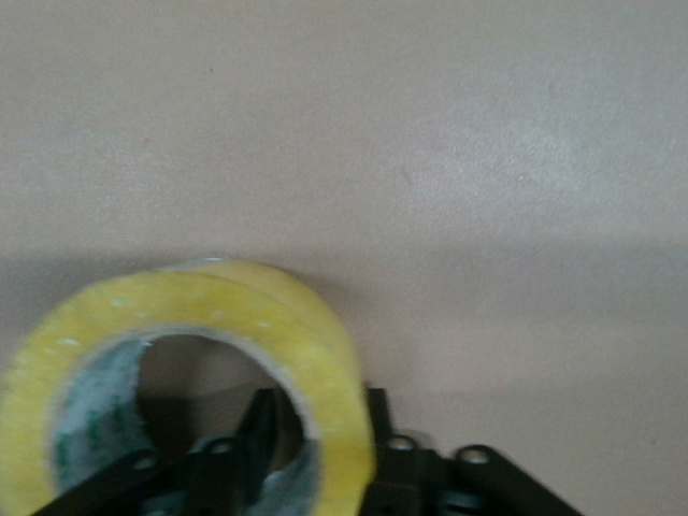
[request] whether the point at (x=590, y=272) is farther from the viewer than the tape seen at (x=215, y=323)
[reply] yes
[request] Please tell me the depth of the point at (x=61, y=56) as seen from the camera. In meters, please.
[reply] 0.153 meters
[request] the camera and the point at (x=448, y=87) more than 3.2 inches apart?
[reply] yes
